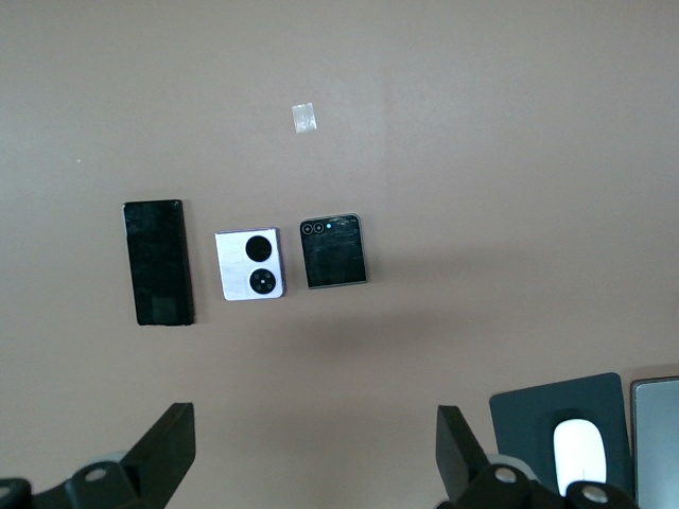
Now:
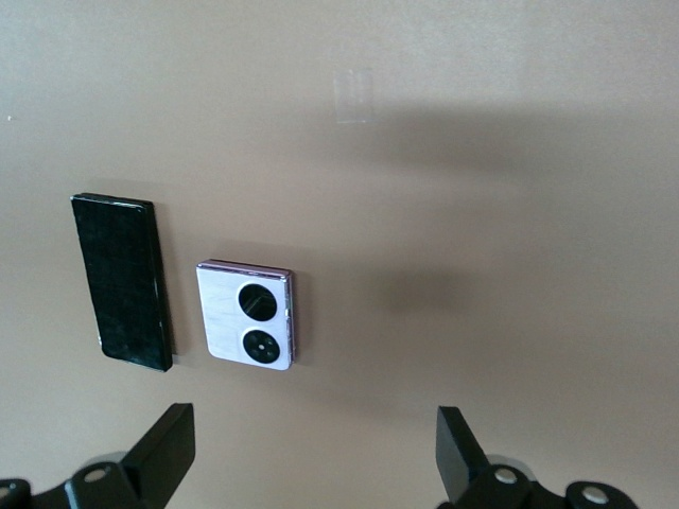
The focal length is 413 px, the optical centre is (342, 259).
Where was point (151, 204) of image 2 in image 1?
[180, 201]
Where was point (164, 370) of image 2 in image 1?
[188, 325]
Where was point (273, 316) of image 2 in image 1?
[269, 256]
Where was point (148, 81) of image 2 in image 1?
[182, 124]
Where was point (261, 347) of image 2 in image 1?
[262, 281]
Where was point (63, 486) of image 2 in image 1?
on the gripper
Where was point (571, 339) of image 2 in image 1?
[443, 233]
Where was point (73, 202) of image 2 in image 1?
[125, 207]
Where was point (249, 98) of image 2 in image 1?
[246, 126]
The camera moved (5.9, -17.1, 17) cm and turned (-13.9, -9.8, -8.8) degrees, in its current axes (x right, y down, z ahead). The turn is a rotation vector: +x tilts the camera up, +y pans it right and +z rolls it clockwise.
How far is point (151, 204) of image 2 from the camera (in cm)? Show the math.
In image 1: (180, 201)
Lens distortion: small
With the camera's turn undone = (180, 201) rotated by (13.9, 9.8, 8.8) degrees = (267, 79)
Parallax in y = 79 - 204 = -125 px
Pixels from centre = 79 - 259 = -180 px
Depth = (focal length · move down - pixels from centre · move ahead) / parallax = (413 · (-17.1) - (-180) · 17) / (-125) = (-7062.3 - (-3060)) / (-125) = -4002.3 / (-125) = 32.0 cm
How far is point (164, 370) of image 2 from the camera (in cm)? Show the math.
In image 1: (188, 325)
Lens distortion: small
With the camera's turn undone = (188, 325) rotated by (13.9, 9.8, 8.8) degrees = (264, 206)
Parallax in y = 206 - 370 = -164 px
Pixels from centre = 206 - 259 = -53 px
Depth = (focal length · move down - pixels from centre · move ahead) / parallax = (413 · (-17.1) - (-53) · 17) / (-164) = (-7062.3 - (-901)) / (-164) = -6161.3 / (-164) = 37.6 cm
